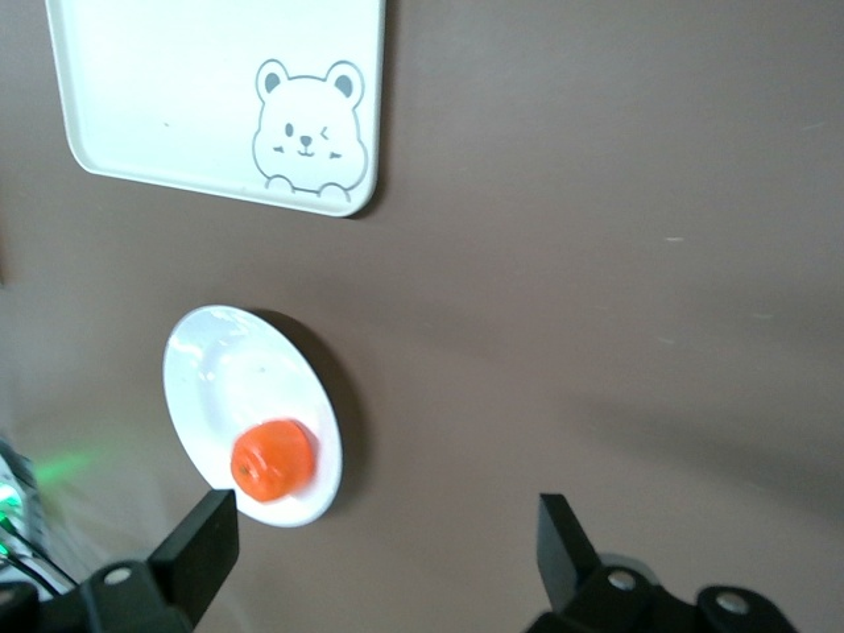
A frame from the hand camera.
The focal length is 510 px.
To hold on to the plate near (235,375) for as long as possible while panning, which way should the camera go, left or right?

left

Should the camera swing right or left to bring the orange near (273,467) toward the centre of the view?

left

